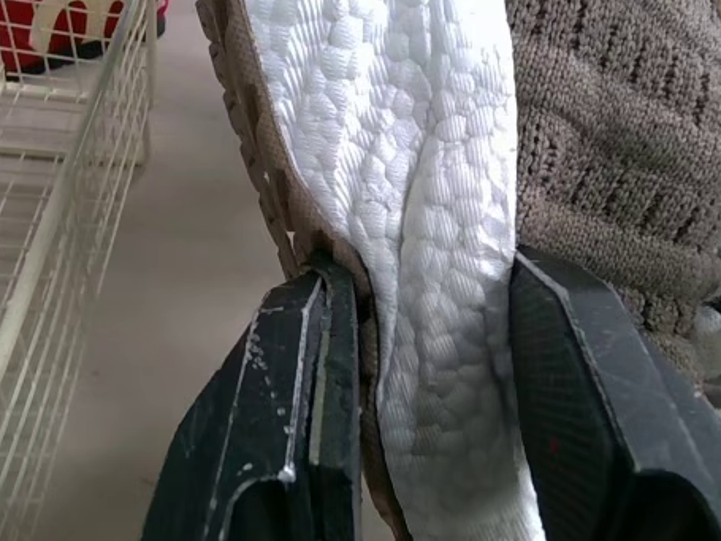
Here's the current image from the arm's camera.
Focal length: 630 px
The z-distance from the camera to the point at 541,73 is 10.1 cm.
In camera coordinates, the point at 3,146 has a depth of 28.6 cm.
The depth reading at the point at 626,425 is 5.8 cm.
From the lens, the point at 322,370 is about 6.9 cm away.
